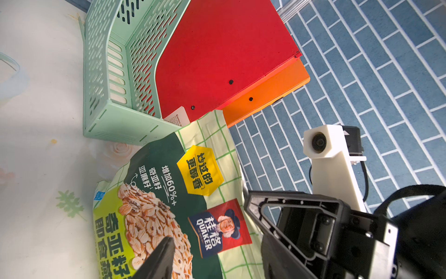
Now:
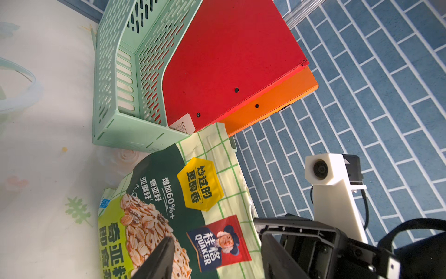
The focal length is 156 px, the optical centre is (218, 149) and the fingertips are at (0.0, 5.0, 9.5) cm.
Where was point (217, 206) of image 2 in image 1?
[218, 191]
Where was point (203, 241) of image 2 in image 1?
[204, 226]
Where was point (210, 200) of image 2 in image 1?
[211, 185]
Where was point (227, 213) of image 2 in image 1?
[227, 197]
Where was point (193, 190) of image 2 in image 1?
[194, 177]
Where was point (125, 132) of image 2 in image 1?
[118, 124]
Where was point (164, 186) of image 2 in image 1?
[164, 174]
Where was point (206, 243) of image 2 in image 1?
[207, 227]
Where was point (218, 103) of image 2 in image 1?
[212, 95]
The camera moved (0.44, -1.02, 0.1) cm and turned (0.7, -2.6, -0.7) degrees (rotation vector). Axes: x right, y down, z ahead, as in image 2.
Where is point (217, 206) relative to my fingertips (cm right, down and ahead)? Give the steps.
Same point in image 1: (218, 191)
Lens distortion: small
Without the rotation = (218, 191) rotated by (-0.7, 2.6, 0.7) degrees = (225, 193)
Disparity in y = 193 − 206 = -13 px
Pixels from centre = 193 − 149 = 44 px
Depth = (focal length × move down − pixels from centre × move ahead) ÷ disparity = (156 × (-1.02) − 44 × 0.1) ÷ (-13) = (-159.12 − 4.4) ÷ (-13) = -163.52 ÷ (-13) = 12.6 cm
Right of the camera ≈ -0.1 cm
Down from the camera ≈ 4.3 cm
From the fingertips = (right, down, depth) − fingertips = (-0.1, 4.3, 12.6) − (0.0, 5.0, 9.5) = (-0.1, -0.7, 3.1) cm
Between the fingers? no
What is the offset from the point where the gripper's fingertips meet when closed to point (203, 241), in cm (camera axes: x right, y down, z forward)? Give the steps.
Same point in image 1: (204, 226)
Lens distortion: small
Without the rotation = (204, 226) rotated by (-0.7, 2.6, 0.7) degrees = (210, 228)
Disparity in y = 228 − 241 = -13 px
Pixels from centre = 228 − 149 = 79 px
Depth = (focal length × move down − pixels from centre × move ahead) ÷ disparity = (156 × (-1.02) − 79 × 0.1) ÷ (-13) = (-159.12 − 7.9) ÷ (-13) = -167.02 ÷ (-13) = 12.8 cm
Right of the camera ≈ -1.2 cm
Down from the camera ≈ 7.1 cm
From the fingertips = (right, down, depth) − fingertips = (-1.2, 7.1, 12.8) − (0.0, 5.0, 9.5) = (-1.2, 2.1, 3.3) cm
Between the fingers? no
